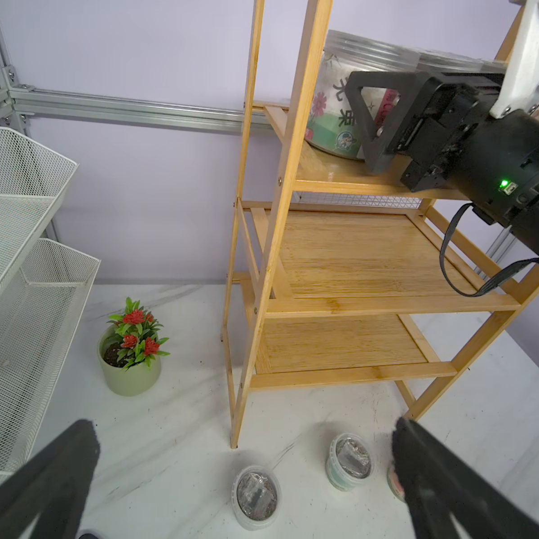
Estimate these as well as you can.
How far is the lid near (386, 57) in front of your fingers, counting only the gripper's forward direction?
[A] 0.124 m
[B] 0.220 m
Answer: B
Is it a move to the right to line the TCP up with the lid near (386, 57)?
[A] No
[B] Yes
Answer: B
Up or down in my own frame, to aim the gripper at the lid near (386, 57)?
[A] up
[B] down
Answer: A
